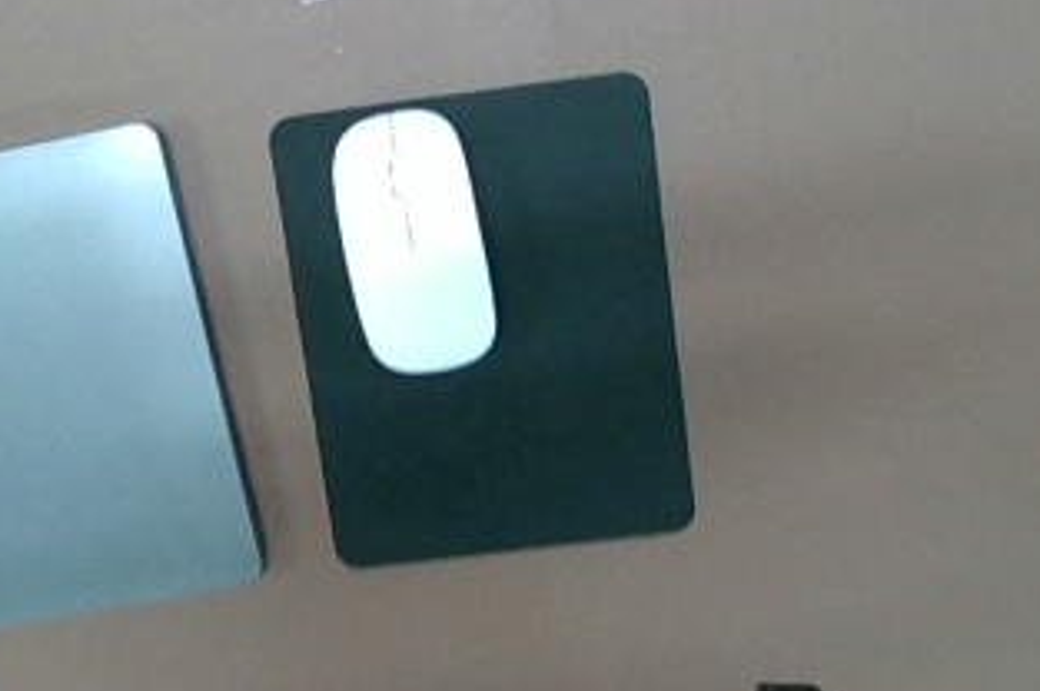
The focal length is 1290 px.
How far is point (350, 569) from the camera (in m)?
0.588
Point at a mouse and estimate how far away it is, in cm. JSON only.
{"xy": [400, 177], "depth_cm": 54.4}
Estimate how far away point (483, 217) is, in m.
0.556
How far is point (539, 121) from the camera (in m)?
0.549
